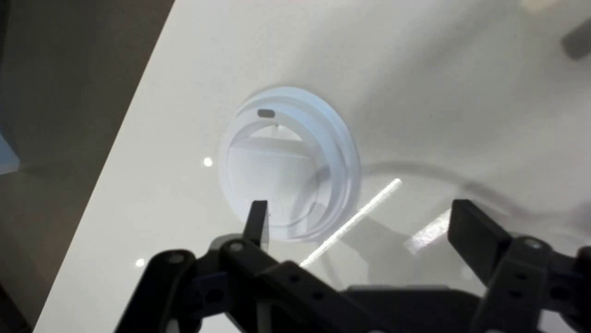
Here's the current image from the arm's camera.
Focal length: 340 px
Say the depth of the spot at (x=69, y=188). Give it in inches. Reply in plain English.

78.8 inches from the camera.

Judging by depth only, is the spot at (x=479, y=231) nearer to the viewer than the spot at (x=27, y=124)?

yep

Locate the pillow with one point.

I can't find the pillow in this picture.

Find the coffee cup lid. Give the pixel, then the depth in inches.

(x=288, y=169), 7.7 inches

